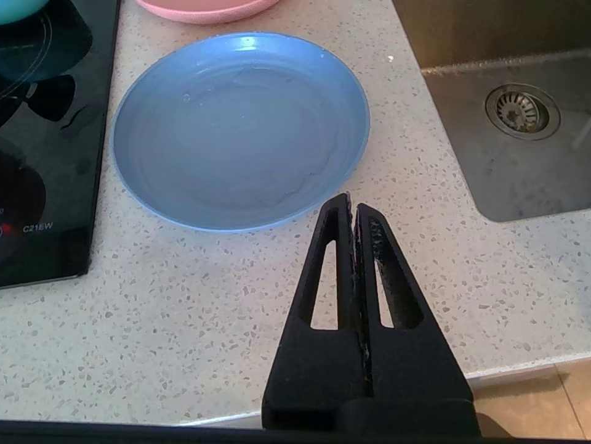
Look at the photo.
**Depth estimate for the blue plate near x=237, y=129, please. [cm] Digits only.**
36.3

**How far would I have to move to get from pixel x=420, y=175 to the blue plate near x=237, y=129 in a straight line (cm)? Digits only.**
16.6

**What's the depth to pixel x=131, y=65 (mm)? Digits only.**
413

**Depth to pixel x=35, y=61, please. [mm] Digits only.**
420

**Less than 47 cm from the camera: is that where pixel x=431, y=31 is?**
Nope.

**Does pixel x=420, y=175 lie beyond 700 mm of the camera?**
Nope.

